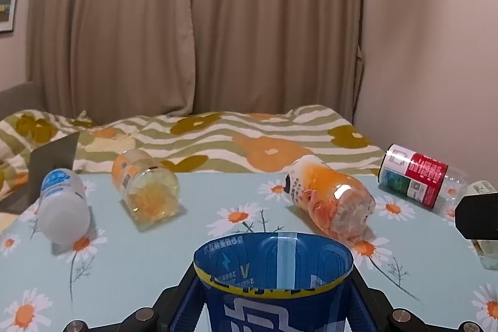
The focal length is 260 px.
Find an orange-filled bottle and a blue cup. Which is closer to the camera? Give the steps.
Orange-filled bottle: pixel (337, 201), depth: about 21.6 cm
Blue cup: pixel (298, 308), depth: about 7.2 cm
Depths: 7.2 < 21.6
Answer: blue cup
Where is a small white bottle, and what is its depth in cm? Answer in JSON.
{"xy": [63, 213], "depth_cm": 18.5}
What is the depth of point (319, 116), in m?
1.267
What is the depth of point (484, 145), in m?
0.585
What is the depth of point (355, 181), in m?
0.229
